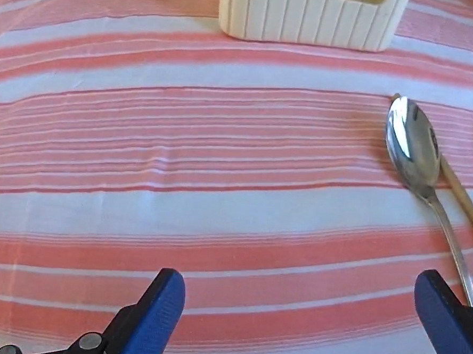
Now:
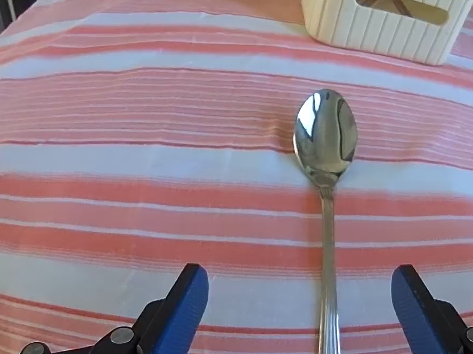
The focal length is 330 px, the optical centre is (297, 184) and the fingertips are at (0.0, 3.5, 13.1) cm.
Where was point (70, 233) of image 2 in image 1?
out of view
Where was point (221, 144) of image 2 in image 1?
[94, 187]
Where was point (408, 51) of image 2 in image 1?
[339, 37]
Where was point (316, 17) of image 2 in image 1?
[225, 8]
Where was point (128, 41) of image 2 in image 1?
[26, 63]
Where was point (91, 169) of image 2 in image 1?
out of view
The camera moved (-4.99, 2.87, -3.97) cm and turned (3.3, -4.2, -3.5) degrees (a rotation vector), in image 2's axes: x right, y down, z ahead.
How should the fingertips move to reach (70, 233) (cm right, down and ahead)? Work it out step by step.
Same point in image 1: out of view, so can't triangulate
Estimated depth ≈ 14.4 cm
Right of the camera ≈ -12.1 cm
Down from the camera ≈ 2.6 cm
Offset = (right, down, depth) - fingertips = (-12.1, 2.6, 14.4) - (0.0, 3.5, 13.1) = (-12.1, -0.9, 1.3) cm
If I closed now, would that point be between the fingertips? no
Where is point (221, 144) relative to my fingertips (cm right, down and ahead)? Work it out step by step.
Same point in image 1: (94, 187)
Lens distortion: too large to triangulate
Estimated depth ≈ 19.9 cm
Right of the camera = (x - centre x) * depth / focal length = (221 - 297) * 19.9 / 330 = -4.6 cm
Down from the camera = (y - centre y) * depth / focal length = (144 - 184) * 19.9 / 330 = -2.4 cm
Offset = (right, down, depth) - fingertips = (-4.6, -2.4, 19.9) - (0.0, 3.5, 13.1) = (-4.6, -5.9, 6.8) cm
If I closed now, would that point be between the fingertips? no
